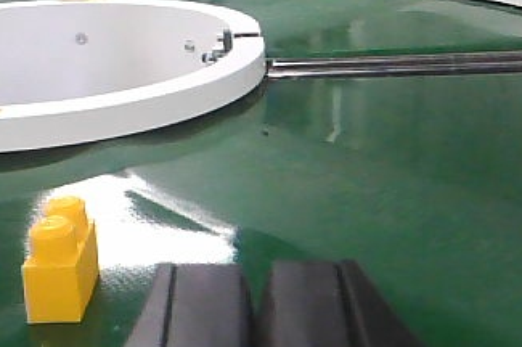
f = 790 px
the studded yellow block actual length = 7.1 centimeters
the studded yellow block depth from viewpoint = 44.6 centimeters
